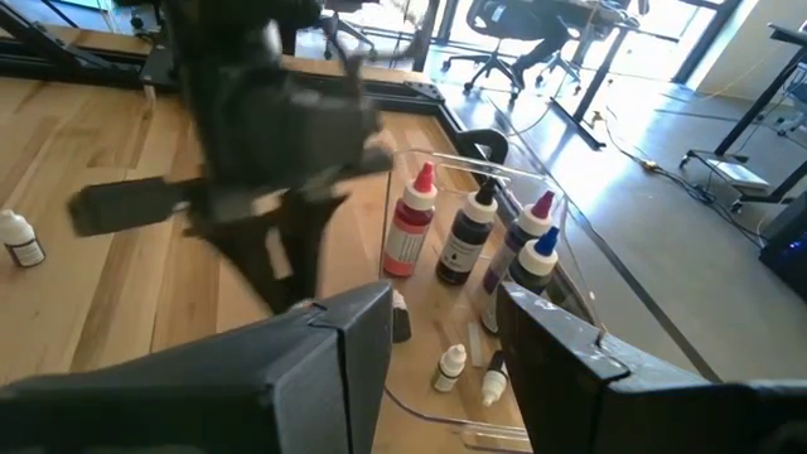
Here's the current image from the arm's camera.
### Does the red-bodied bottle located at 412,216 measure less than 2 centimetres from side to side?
no

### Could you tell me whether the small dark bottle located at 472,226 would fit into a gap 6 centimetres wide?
yes

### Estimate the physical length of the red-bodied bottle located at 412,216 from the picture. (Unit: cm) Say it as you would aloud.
twelve centimetres

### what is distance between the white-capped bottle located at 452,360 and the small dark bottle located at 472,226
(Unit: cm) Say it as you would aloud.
twelve centimetres

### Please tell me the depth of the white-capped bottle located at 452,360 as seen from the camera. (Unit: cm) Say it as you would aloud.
thirty-one centimetres

